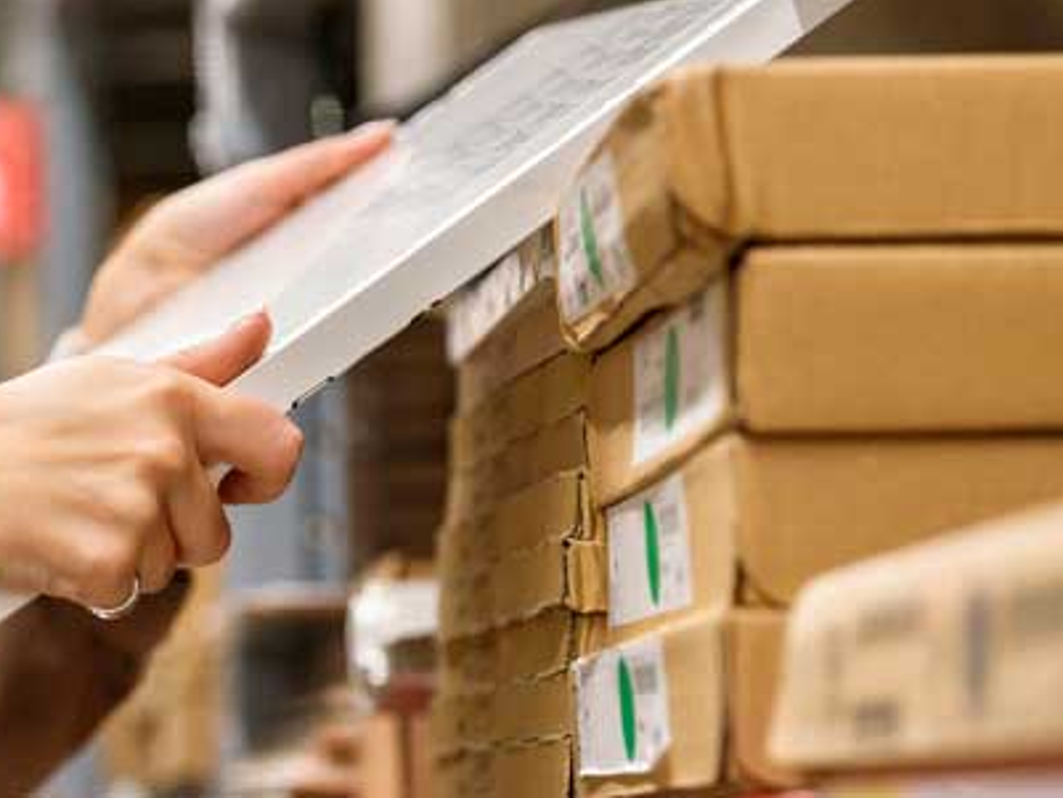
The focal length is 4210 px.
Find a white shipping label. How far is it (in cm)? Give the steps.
Pixel: (679, 375)
Opposite edges: (645, 462), (714, 285)
Size in pixels = sqrt((714 - 645)^2 + (462 - 285)^2) = 190 px
Physical size ≈ 7.8 cm
Distance from the camera = focal length * physical size / size in pixels = 4210 * 7.8 / 190 = 172.8 cm
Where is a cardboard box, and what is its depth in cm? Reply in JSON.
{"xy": [870, 356], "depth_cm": 162.4}
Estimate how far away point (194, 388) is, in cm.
193.4
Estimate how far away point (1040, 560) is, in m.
1.260
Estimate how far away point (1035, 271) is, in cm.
161.9
